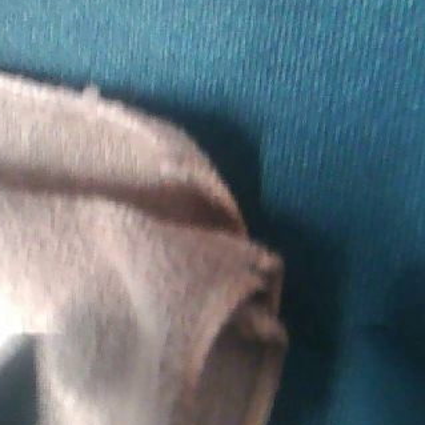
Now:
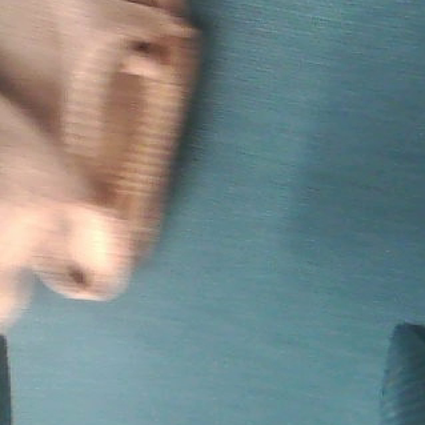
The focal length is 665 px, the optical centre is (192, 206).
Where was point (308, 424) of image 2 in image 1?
out of view
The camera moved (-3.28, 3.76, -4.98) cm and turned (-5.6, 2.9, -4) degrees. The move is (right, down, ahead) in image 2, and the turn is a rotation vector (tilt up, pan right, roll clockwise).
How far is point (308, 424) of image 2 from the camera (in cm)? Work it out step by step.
In image 1: out of view, so can't triangulate
Estimated depth ≈ 21.5 cm
